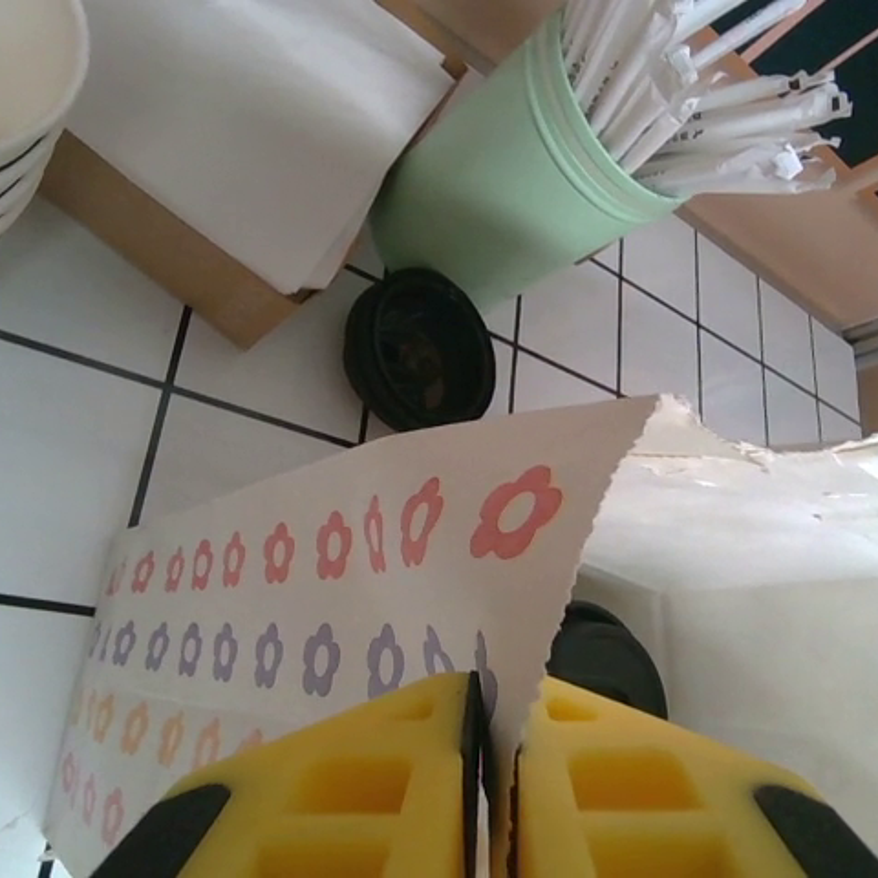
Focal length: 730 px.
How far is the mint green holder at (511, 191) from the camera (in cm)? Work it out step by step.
True size ≈ 9.8 cm
Edge pixels: (452, 108), (559, 270)
Apparent size = sqrt((559 - 452)^2 + (270 - 108)^2) = 194 px
Depth = focal length * true size / apparent size = 730 * 9.8 / 194 = 36.9 cm
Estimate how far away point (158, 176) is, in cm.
28.9
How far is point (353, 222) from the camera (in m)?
0.35
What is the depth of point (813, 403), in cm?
72.4
